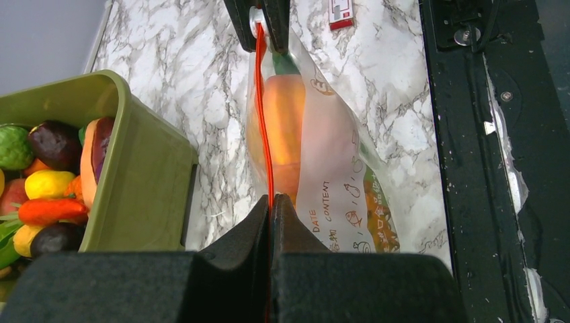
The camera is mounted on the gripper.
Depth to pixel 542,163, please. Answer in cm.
I'd estimate 30.5 centimeters.

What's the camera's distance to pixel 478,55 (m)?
It's about 0.367 meters away.

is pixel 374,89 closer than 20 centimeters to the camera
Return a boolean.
False

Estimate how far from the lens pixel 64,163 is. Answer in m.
It's roughly 0.478 meters from the lens.

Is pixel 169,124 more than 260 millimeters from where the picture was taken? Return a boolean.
True

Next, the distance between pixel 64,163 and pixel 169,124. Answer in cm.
~21.2 centimeters

